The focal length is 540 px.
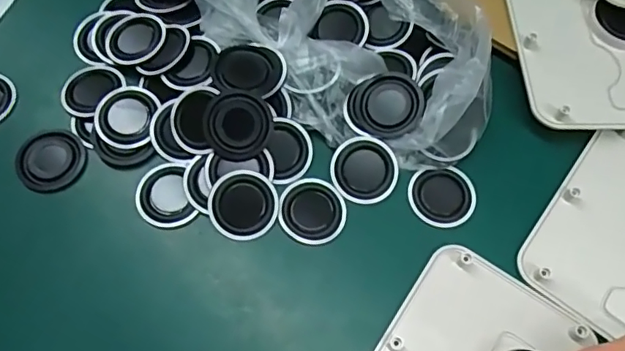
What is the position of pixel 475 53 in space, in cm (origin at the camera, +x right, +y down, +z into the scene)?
(9.1, -6.9, 30.0)

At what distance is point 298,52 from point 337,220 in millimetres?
104

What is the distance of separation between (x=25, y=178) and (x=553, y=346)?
0.996ft

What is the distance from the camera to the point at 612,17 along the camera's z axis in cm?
34.3

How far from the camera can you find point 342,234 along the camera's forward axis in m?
0.302

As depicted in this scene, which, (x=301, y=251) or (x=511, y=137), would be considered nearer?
(x=301, y=251)

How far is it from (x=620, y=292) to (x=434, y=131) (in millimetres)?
134

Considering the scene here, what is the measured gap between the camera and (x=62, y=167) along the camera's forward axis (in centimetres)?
31.4

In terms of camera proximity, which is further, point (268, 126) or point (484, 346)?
point (268, 126)

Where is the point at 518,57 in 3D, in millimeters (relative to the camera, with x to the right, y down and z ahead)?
(129, -74, 335)

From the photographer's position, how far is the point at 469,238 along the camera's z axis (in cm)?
30.3

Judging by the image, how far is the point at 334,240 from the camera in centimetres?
30.1

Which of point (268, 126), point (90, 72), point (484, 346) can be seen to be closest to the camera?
point (484, 346)

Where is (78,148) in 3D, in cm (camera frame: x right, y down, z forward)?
(-13.8, -1.6, 31.6)

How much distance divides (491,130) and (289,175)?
128mm

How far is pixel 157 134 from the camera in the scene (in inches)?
12.41

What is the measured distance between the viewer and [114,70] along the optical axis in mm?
337

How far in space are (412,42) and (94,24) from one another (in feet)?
0.672

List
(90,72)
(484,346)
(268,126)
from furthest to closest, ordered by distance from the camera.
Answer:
(90,72) > (268,126) > (484,346)

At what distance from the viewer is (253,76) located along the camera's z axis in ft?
1.019

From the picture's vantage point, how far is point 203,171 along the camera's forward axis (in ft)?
1.004

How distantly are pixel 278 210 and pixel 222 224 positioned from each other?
32 millimetres
